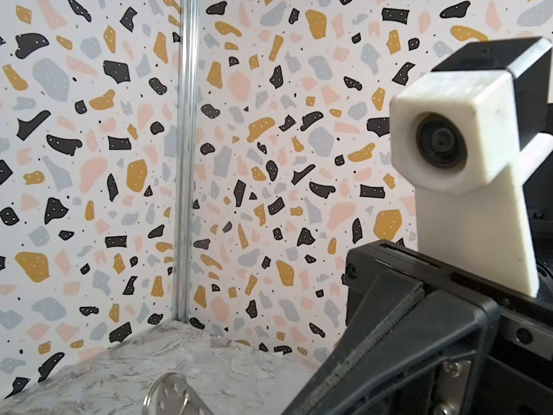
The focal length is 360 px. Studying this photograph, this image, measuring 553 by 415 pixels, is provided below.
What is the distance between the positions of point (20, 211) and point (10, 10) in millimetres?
274

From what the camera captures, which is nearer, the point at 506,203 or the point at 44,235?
the point at 506,203

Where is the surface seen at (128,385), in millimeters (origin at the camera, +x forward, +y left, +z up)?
(625, 259, -296)

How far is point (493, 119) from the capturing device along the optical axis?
10.0 centimetres

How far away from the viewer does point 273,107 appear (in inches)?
32.55

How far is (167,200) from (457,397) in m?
0.834

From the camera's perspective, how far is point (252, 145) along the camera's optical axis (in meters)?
0.852

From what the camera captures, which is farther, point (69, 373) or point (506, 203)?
point (69, 373)

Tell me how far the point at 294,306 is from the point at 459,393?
2.322 ft

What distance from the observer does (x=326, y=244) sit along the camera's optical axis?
2.553ft

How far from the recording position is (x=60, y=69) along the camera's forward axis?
2.133ft

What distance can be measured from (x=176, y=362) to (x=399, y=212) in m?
0.528

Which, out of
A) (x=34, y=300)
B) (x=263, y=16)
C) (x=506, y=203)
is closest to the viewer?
(x=506, y=203)

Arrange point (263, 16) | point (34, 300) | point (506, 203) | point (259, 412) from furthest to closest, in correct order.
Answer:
1. point (263, 16)
2. point (34, 300)
3. point (259, 412)
4. point (506, 203)

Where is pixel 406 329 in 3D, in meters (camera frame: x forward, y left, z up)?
(0.120, -0.047, -0.041)

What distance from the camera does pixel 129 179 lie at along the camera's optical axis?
786mm

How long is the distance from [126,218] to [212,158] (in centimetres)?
23.5

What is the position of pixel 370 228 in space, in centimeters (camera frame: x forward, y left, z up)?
(73.4, -19.9, -4.5)

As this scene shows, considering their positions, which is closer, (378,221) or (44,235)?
(44,235)

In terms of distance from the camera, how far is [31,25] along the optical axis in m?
0.609

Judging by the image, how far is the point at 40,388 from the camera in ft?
2.009

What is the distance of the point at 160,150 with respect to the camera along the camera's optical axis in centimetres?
85.2

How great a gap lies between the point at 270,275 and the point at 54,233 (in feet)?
1.407
